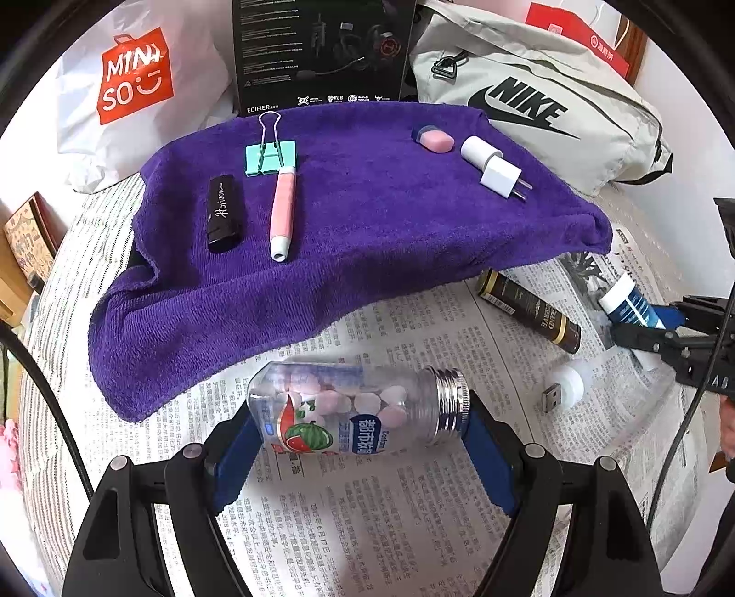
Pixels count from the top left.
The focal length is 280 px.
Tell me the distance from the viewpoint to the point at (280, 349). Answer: Its depth is about 13.3 centimetres.
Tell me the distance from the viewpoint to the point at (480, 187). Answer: Its depth is about 21.2 centimetres.
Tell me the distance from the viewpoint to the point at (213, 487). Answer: Its depth is about 6.0 centimetres.
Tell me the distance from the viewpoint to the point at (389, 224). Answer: Its depth is about 17.5 centimetres.
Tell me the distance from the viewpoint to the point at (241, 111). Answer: Its depth is about 25.5 centimetres.
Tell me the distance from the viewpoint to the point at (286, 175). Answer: Its depth is about 17.2 centimetres.
